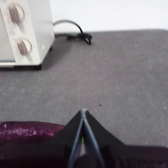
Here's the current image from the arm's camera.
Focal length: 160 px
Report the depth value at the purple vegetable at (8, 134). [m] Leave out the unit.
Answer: 0.221
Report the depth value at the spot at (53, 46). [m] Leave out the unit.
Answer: 0.600
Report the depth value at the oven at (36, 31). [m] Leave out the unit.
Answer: 0.388
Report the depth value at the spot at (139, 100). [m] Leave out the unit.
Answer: 0.329
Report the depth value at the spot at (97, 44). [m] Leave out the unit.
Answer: 0.609
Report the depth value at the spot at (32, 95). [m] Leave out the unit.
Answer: 0.350
